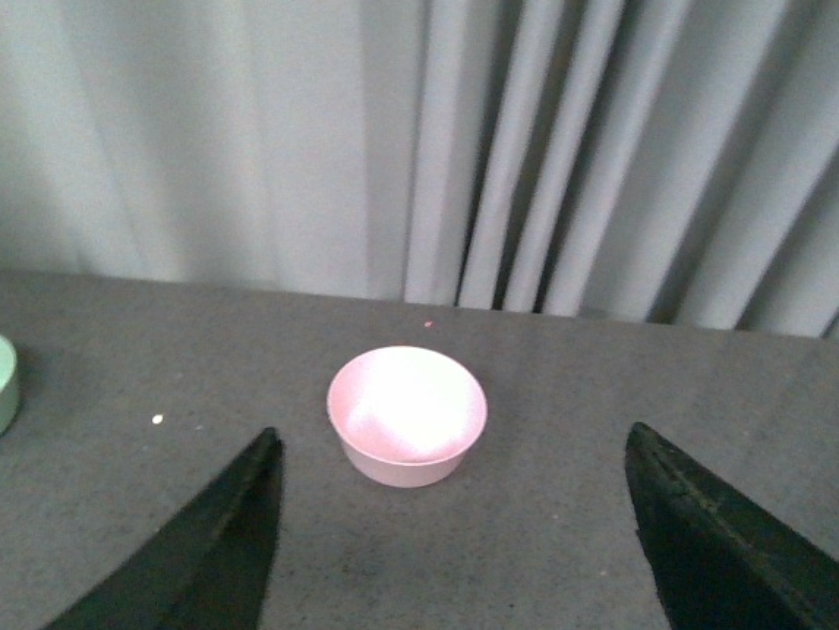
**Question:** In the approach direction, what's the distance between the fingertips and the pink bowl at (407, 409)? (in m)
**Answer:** 0.311 metres

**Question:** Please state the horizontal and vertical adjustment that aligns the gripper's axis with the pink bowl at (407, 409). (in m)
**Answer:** 0.005 metres left, 0.251 metres down

